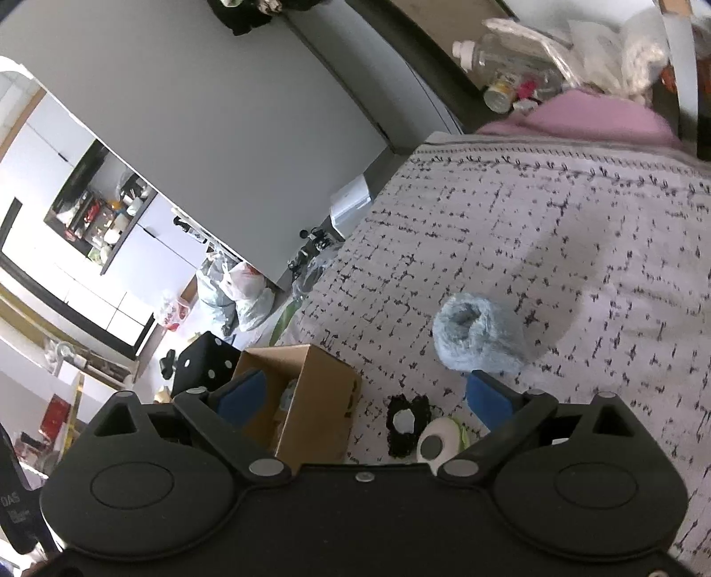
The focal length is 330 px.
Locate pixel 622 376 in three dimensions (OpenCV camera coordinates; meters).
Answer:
(0.216, 0.070, 0.210)

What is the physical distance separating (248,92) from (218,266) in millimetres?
825

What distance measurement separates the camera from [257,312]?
4.832ft

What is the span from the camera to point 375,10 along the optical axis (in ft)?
1.56

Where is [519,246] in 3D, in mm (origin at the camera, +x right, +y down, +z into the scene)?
(179, -54, 353)

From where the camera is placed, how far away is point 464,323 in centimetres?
29.7

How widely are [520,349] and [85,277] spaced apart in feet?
10.33

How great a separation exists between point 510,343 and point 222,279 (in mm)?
1478

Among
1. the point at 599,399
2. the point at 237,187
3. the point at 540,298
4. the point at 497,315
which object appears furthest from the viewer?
the point at 237,187

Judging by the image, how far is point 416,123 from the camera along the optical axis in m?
1.31

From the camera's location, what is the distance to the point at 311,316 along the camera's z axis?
0.53 m

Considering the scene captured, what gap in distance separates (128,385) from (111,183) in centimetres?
176.1

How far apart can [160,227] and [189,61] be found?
57.51 inches

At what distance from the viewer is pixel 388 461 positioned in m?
0.32

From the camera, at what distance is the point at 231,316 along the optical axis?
1.62 meters

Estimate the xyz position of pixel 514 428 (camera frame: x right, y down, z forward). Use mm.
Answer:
(35, 32, 68)

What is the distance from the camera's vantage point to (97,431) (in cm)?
5.7

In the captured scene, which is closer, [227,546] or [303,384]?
[227,546]

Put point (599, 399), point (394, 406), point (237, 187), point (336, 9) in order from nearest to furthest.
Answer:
1. point (599, 399)
2. point (394, 406)
3. point (336, 9)
4. point (237, 187)

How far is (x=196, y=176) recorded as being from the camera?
1135 millimetres

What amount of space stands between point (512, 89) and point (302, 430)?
0.70 metres

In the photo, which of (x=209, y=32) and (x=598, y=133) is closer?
(x=598, y=133)

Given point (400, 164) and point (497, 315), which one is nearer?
point (497, 315)
